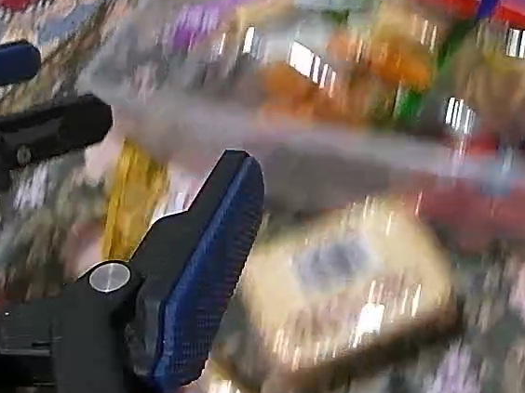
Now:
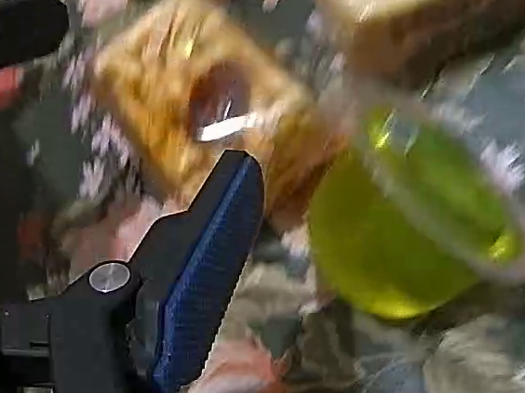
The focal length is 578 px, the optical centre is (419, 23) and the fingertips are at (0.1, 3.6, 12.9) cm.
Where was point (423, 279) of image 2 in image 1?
out of view
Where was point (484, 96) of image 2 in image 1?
out of view
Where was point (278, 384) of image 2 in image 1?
out of view
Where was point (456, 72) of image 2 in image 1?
[364, 381]
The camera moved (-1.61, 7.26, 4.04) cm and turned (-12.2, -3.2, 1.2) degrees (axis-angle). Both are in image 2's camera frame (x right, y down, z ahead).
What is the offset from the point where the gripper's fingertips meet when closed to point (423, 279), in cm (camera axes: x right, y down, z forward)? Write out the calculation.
In image 1: out of view, so can't triangulate
Depth by eye ~ 11.0 cm
Right of the camera ~ 0.1 cm
Down from the camera ~ 5.2 cm
Offset = (right, down, depth) - fingertips = (0.1, 5.2, 11.0) - (0.1, 3.6, 12.9) = (0.0, 1.6, -1.9) cm
Is that point where the fingertips would close? maybe
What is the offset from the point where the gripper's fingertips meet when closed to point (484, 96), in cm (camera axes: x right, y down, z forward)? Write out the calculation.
In image 1: out of view, so can't triangulate
Depth by eye ~ 14.9 cm
Right of the camera = (x - centre x) * depth / focal length = (484 - 419) * 14.9 / 578 = 1.7 cm
Down from the camera = (y - centre y) * depth / focal length = (96 - 23) * 14.9 / 578 = 1.9 cm
Offset = (right, down, depth) - fingertips = (1.7, 1.9, 14.9) - (0.1, 3.6, 12.9) = (1.6, -1.7, 2.0) cm
Is that point where the fingertips would close? no
